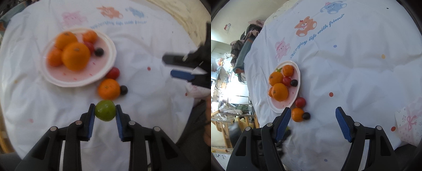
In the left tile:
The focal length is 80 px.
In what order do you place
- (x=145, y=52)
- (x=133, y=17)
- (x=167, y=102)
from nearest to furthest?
(x=167, y=102)
(x=145, y=52)
(x=133, y=17)

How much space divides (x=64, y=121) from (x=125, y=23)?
375 mm

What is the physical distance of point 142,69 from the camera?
0.20m

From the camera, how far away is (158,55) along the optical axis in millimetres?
234

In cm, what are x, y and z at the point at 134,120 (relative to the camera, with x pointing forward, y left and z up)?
(16.1, -6.2, -7.4)

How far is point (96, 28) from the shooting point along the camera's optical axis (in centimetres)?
24.0

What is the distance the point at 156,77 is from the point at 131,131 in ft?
0.60

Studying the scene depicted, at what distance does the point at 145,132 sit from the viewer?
0.215ft

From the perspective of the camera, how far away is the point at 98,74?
178mm

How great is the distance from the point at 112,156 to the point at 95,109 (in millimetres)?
116

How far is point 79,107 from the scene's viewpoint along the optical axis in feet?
0.53

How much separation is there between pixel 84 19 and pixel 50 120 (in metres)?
0.36

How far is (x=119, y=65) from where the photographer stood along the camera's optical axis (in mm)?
204

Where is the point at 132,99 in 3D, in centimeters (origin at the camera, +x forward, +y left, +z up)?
(18.0, -6.0, -3.1)

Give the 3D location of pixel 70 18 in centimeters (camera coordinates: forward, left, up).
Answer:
(24.8, 14.4, 27.9)

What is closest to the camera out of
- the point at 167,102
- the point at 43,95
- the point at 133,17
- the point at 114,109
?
the point at 114,109

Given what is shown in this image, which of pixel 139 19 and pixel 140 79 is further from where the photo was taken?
pixel 139 19

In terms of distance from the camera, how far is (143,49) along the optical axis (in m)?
0.23

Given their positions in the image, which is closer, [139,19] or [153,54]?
[153,54]

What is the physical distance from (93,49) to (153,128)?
202 mm

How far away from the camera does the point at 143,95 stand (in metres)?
0.18

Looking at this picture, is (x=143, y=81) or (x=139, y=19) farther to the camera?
(x=139, y=19)

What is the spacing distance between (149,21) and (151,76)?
0.33 m
